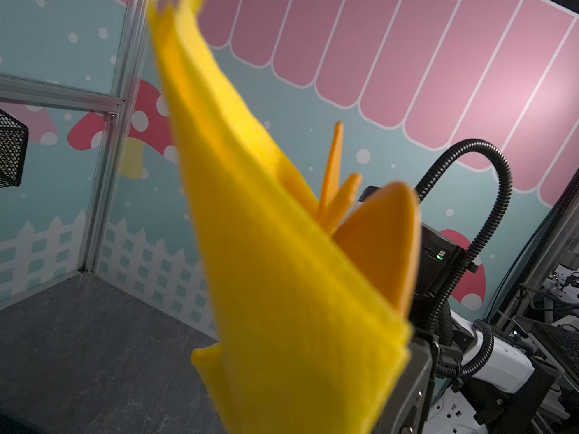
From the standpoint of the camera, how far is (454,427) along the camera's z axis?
0.399 m

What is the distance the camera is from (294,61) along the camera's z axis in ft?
1.968

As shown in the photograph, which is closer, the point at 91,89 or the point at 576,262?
the point at 576,262

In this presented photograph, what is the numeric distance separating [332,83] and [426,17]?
0.216 m

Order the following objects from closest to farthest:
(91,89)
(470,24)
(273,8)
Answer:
(470,24)
(273,8)
(91,89)

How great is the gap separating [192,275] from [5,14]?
57.4cm

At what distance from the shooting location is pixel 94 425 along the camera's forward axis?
19.74 inches

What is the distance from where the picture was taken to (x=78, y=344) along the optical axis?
0.613 m

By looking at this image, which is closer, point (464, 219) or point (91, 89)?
point (464, 219)

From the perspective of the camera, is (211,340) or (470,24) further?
(211,340)

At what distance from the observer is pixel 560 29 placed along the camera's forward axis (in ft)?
1.565

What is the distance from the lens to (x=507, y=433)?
0.384 meters

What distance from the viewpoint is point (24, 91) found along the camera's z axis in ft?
1.683

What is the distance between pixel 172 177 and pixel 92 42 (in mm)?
294

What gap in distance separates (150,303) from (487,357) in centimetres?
82.3

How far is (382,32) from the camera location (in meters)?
0.546

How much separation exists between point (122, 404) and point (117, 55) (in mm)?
681

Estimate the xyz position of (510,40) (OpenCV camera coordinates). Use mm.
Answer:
(433, -324, 499)

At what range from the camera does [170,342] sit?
2.274 ft

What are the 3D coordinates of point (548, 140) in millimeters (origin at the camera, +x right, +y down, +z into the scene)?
(534, -146, 520)

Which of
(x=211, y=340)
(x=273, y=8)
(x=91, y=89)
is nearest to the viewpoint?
(x=273, y=8)

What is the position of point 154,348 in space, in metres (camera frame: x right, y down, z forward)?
(-0.305, 0.282, 0.665)

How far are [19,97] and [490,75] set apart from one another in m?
0.870
